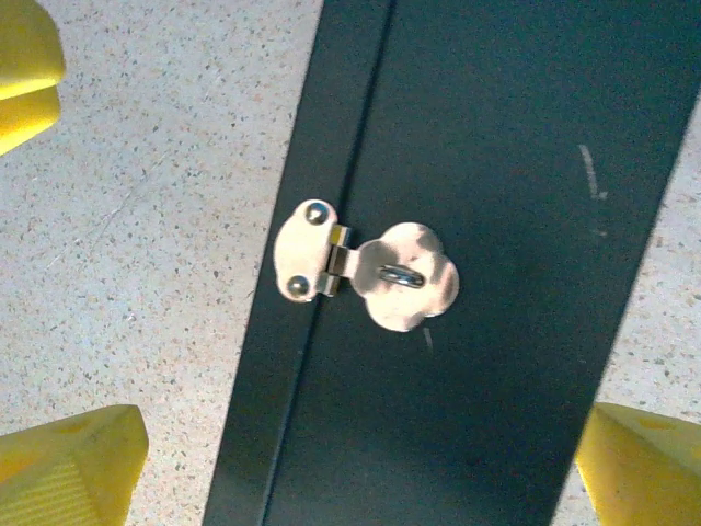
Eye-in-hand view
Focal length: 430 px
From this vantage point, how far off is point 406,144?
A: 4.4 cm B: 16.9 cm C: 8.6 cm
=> C
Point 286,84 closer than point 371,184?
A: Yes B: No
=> B
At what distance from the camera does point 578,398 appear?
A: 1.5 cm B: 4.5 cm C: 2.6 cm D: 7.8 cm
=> D
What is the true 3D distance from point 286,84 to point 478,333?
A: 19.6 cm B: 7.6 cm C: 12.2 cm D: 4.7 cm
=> A
